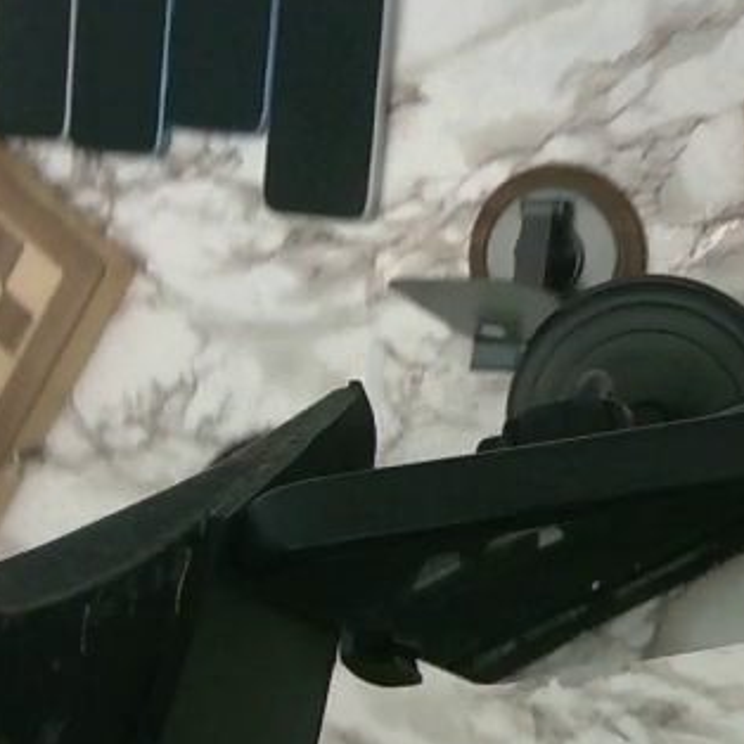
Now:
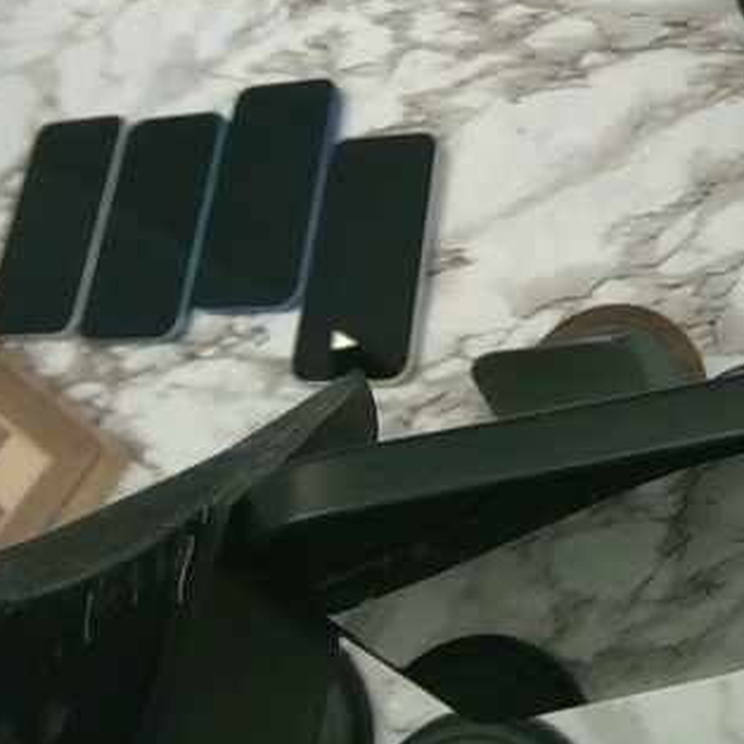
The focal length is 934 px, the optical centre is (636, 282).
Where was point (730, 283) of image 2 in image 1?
[678, 149]
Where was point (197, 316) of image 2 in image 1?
[176, 133]
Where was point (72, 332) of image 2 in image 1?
[67, 139]
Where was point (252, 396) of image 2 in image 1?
[233, 221]
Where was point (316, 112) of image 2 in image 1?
out of view
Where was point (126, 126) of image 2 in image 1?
out of view
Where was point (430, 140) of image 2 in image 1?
out of view
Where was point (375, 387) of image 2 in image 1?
[341, 223]
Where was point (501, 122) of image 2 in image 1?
out of view
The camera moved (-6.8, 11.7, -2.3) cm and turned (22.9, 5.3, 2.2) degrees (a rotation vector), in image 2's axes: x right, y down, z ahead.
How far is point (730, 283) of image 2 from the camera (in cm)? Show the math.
In image 1: (678, 149)
Lens distortion: small
Without the rotation = (678, 149) rotated by (-22.9, -5.3, -2.2) degrees = (592, 529)
Disparity in y = 529 - 283 = 246 px
Pixels from centre = 529 - 282 = 247 px
Depth = (focal length * move down - pixels from centre * move ahead) / disparity = (934 * 11.7 - 247 * (-2.3)) / 246 = (10927.8 - (-568.1)) / 246 = 11495.9 / 246 = 46.7 cm
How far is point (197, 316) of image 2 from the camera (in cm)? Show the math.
In image 1: (176, 133)
Lens distortion: small
Without the rotation = (176, 133) rotated by (-22.9, -5.3, -2.2) degrees = (53, 536)
Disparity in y = 536 - 316 = 220 px
Pixels from centre = 536 - 282 = 254 px
Depth = (focal length * move down - pixels from centre * move ahead) / disparity = (934 * 11.7 - 254 * (-2.3)) / 220 = (10927.8 - (-584.2)) / 220 = 11512 / 220 = 52.3 cm
